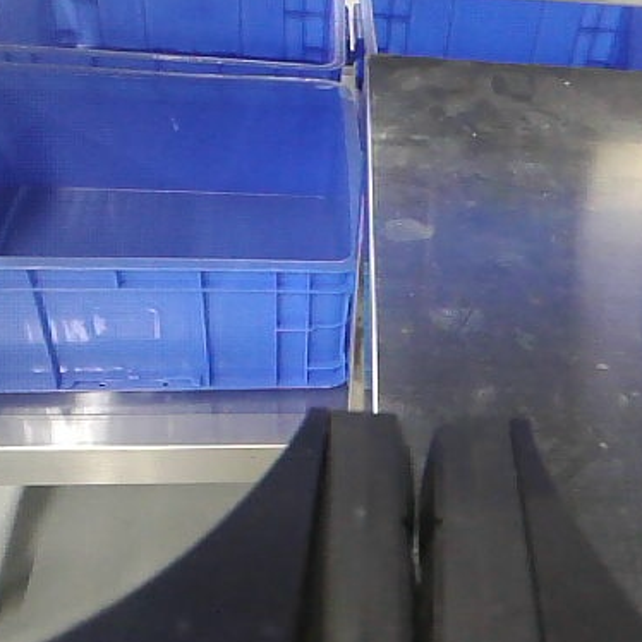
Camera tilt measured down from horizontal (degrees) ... 46
